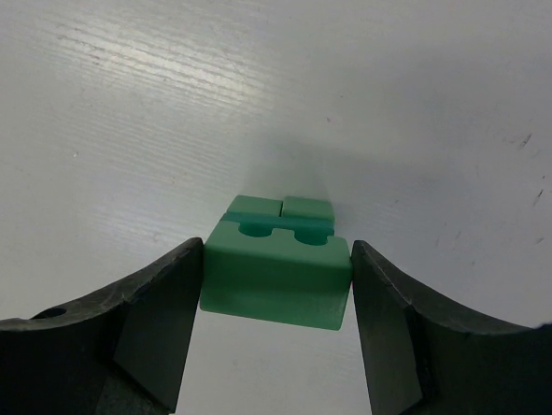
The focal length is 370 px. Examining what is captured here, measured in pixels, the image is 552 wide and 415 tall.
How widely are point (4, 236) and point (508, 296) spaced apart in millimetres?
341

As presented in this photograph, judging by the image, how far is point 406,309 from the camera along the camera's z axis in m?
0.08

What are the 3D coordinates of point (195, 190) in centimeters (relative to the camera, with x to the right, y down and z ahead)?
(-5.0, -1.1, 23.2)

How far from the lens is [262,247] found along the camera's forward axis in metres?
0.15

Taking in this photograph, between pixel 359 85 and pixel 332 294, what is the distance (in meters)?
0.12

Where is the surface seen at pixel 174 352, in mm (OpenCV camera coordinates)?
(-31, 45, 114)

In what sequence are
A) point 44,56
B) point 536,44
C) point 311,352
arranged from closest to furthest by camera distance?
point 536,44, point 44,56, point 311,352

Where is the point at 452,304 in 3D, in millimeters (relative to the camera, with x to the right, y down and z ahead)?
(41, 22, 83)

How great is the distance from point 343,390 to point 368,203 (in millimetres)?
145

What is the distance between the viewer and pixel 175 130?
0.22m

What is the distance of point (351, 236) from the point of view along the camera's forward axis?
0.23 m

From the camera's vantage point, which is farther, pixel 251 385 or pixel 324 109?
pixel 251 385

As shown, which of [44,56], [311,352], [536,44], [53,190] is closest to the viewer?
[536,44]

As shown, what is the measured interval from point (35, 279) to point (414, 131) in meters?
0.27

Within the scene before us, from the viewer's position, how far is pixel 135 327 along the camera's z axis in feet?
0.28

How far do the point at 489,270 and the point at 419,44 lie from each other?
0.490 ft

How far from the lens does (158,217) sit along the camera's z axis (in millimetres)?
240

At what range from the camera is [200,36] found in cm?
20.5

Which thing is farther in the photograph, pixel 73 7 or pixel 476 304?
pixel 476 304

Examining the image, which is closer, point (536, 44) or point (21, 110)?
point (536, 44)

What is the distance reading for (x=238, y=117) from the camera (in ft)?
0.71

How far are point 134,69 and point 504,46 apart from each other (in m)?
0.21

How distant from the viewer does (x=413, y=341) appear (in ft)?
0.23
